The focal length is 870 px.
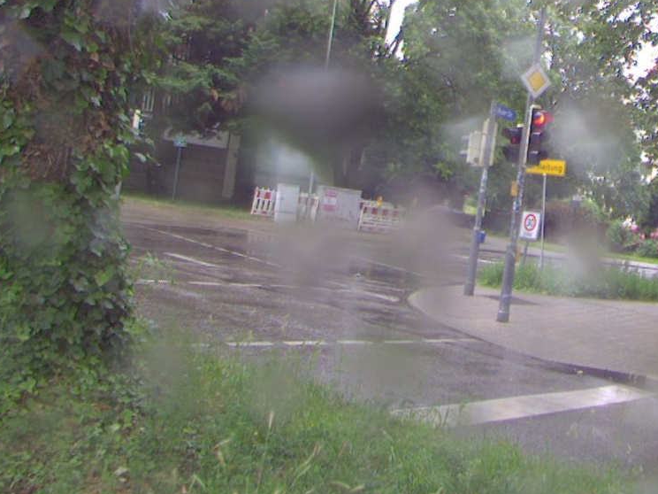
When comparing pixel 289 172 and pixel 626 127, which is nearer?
pixel 626 127

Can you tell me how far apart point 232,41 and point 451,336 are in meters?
25.1

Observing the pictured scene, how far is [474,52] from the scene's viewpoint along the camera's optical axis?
3511cm

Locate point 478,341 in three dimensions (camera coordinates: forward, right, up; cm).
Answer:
(1127, 194, -118)

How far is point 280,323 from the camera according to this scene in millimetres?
10416

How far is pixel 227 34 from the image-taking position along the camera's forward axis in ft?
112

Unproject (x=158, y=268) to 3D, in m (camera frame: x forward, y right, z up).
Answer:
(6.10, -1.07, -0.13)

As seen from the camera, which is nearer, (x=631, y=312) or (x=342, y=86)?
(x=631, y=312)

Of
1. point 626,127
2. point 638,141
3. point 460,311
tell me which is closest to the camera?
point 460,311

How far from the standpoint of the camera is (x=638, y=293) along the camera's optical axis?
715 inches

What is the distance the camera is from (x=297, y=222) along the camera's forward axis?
3351 centimetres

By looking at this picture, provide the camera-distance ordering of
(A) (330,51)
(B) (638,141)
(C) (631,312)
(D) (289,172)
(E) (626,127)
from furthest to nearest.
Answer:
(D) (289,172) > (A) (330,51) > (B) (638,141) > (E) (626,127) > (C) (631,312)

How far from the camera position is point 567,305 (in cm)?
1535

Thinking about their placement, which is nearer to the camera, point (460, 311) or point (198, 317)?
point (198, 317)

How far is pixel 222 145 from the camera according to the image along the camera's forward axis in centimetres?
4887

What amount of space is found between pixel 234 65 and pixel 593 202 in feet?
96.2

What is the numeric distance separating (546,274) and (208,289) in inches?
332

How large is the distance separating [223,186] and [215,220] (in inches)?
777

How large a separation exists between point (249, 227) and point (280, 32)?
26.9 ft

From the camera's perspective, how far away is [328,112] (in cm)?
3592

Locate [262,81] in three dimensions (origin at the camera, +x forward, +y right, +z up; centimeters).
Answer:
(3332, -234, 591)

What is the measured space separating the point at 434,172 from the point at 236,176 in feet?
35.4

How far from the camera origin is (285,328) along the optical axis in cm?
1003
